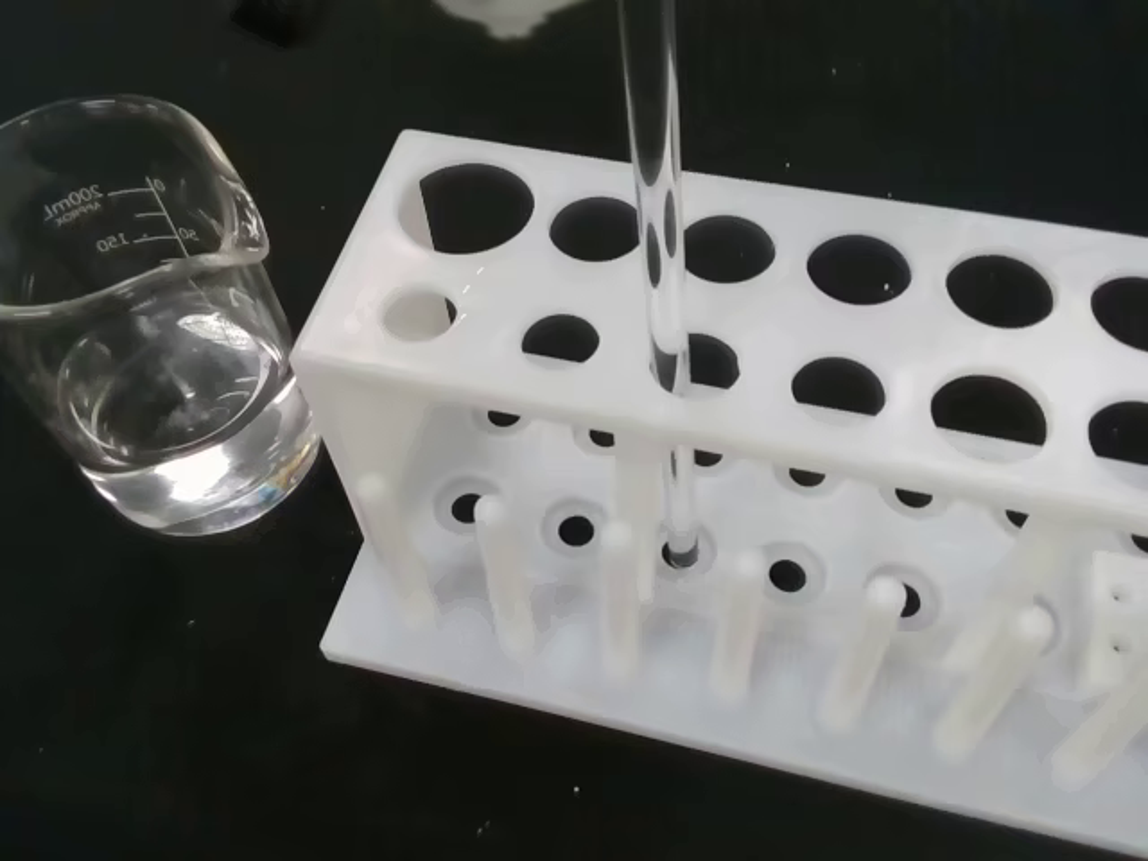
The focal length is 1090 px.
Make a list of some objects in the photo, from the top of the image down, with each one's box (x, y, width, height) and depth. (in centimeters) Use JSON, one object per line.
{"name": "clear glass beaker", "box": [0, 97, 319, 438], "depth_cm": 24.0}
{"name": "white test tube rack", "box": [292, 131, 856, 725], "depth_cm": 29.4}

